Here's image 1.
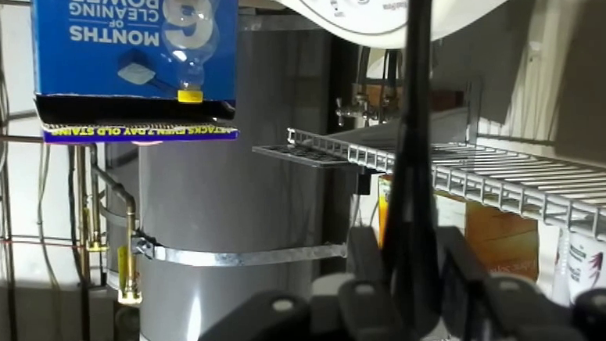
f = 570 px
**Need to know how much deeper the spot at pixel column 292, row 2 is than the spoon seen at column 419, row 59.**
~0.670 metres

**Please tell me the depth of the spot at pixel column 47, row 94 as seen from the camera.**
~0.771 metres

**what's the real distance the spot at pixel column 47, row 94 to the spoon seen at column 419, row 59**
~0.722 metres

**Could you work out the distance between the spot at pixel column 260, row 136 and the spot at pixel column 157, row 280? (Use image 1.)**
~0.386 metres

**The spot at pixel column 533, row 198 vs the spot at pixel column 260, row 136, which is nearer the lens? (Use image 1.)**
The spot at pixel column 533, row 198

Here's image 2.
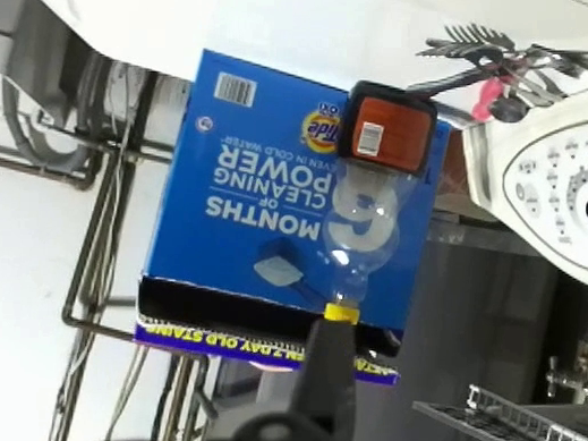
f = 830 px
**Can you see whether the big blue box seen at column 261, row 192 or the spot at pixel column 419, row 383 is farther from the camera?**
The spot at pixel column 419, row 383

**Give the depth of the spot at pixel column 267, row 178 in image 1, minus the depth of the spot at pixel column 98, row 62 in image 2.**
-0.773 metres

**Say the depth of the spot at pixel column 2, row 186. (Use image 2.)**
~2.062 metres

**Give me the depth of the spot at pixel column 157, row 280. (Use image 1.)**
~1.247 metres

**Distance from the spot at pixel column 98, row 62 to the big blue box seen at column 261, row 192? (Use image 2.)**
~1.216 metres

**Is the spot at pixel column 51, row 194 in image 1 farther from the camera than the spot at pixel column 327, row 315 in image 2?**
Yes

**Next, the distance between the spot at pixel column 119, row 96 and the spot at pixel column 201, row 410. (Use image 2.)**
~0.748 metres

